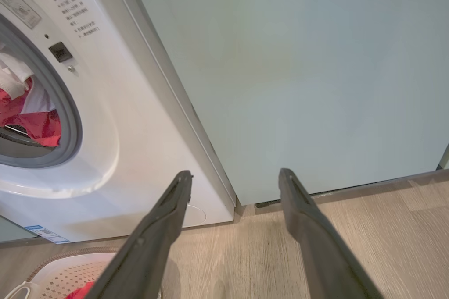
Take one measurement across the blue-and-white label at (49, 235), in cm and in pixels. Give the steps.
Actual size: about 10.7 cm
Opposite edges: (30, 226), (63, 242)
Size in the image = sqrt((63 - 30)^2 + (242 - 226)^2) = 37 px
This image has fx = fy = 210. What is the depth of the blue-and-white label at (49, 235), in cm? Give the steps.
Distance = focal length * actual size / size in the image = 210 * 10.7 / 37 = 60.7 cm
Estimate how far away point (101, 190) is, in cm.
44.8
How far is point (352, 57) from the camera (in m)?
0.27
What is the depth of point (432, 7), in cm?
22.8
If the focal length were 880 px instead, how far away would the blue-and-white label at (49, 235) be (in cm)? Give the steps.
Distance = focal length * actual size / size in the image = 880 * 10.7 / 37 = 254.5 cm
